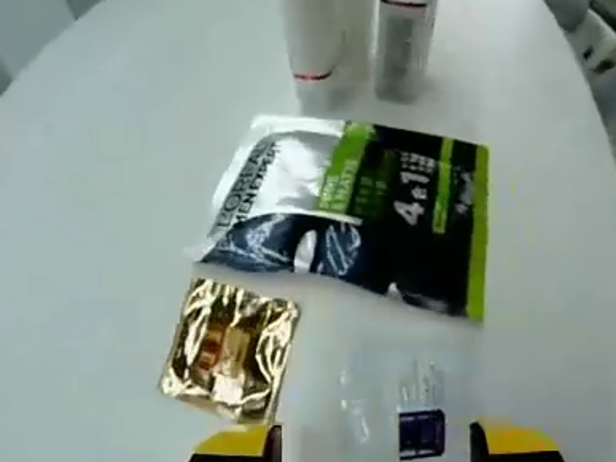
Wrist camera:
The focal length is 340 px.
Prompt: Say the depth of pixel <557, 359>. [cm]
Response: 12.6 centimeters

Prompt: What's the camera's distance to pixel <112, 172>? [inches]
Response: 9.3 inches

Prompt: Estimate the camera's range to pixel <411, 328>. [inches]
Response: 5.8 inches

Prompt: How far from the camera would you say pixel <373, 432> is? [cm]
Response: 12.6 centimeters

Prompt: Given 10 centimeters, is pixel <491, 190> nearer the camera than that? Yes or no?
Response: No

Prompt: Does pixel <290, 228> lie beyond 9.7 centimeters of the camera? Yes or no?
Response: Yes

